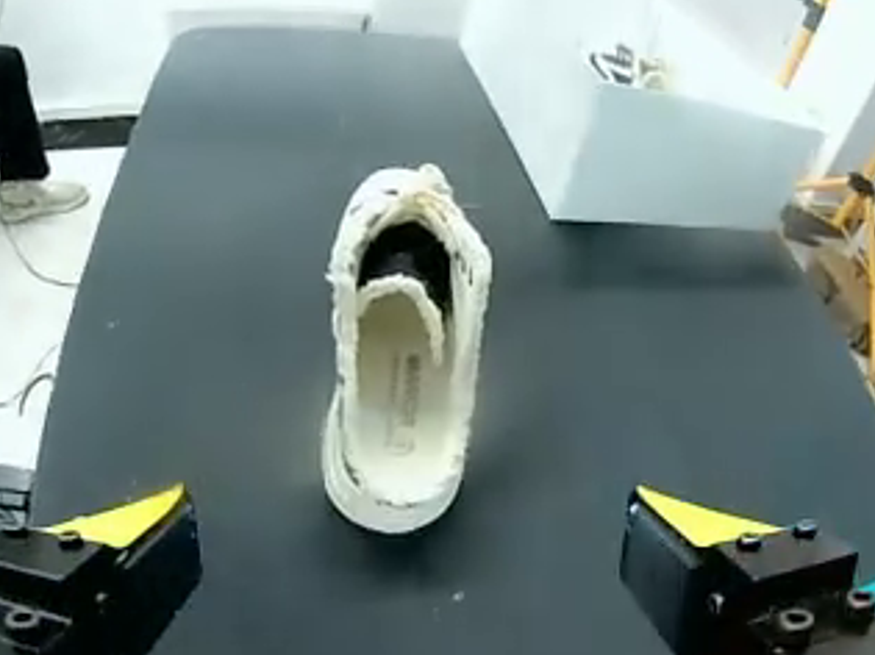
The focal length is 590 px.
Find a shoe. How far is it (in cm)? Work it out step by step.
Pixel: (409, 345)
Edge pixels: (335, 347), (482, 352)
Apparent size = sqrt((482 - 335)^2 + (352 - 347)^2) = 147 px
Real size ≈ 7.5 cm
Depth = focal length * real size / apparent size = 590 * 7.5 / 147 = 30.1 cm
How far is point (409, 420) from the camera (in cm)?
31.7
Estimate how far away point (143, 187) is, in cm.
45.8
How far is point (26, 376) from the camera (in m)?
1.104
